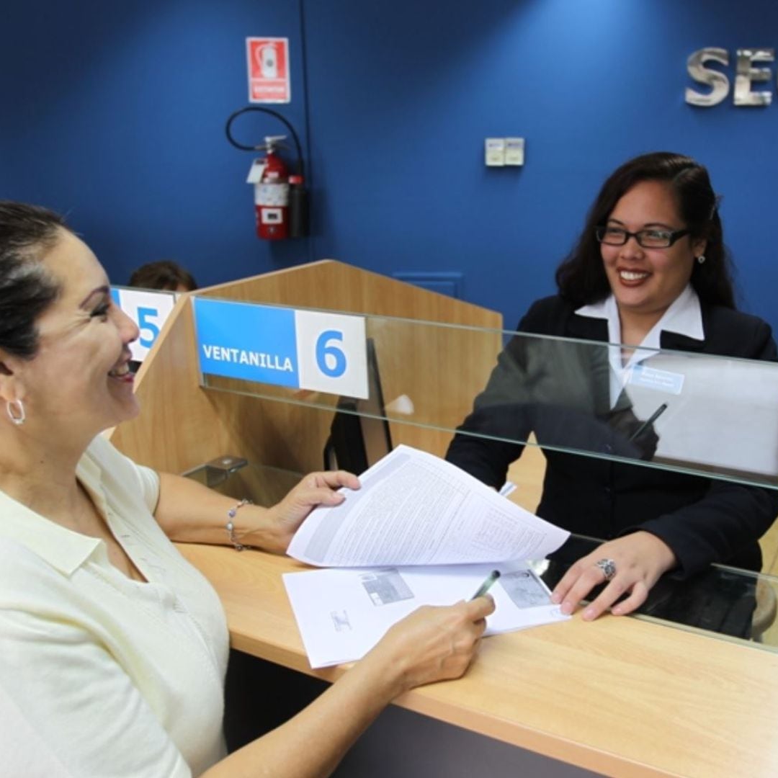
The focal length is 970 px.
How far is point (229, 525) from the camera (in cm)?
112.5
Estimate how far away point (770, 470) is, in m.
1.01
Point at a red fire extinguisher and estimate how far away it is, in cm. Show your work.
Position in the image: (276, 181)
Opposite edges: (256, 106), (290, 237)
Size in the image = √((290 - 256)² + (237 - 106)²) = 135 px
True size ≈ 47.6 cm
Distance = focal length × true size / size in the image = 970 × 47.6 / 135 = 342.0 cm
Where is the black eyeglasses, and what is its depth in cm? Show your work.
Position in the image: (640, 235)
Opposite edges: (594, 234), (687, 234)
Size in the image = 687 - 594 = 93 px
True size ≈ 12.7 cm
Distance = focal length × true size / size in the image = 970 × 12.7 / 93 = 132.5 cm
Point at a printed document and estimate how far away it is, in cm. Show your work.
Position in the image: (420, 521)
Opposite edges: (307, 521), (567, 531)
Size in the image = √((567 - 307)² + (531 - 521)²) = 260 px
True size ≈ 27.8 cm
Distance = focal length × true size / size in the image = 970 × 27.8 / 260 = 103.7 cm
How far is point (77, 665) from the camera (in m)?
0.79
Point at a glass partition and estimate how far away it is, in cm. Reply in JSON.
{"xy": [633, 407], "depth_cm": 106.7}
